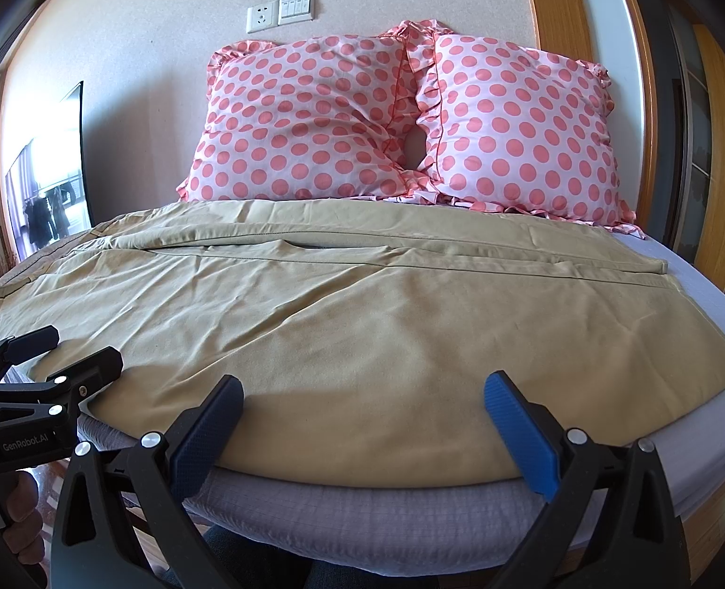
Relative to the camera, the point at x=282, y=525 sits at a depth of 3 inches.
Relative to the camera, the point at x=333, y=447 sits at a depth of 4 inches.
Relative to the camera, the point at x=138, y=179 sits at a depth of 26 inches.
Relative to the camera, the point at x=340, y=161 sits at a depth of 17 inches.
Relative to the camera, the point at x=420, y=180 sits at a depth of 19 inches.
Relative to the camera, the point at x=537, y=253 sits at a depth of 10 inches.
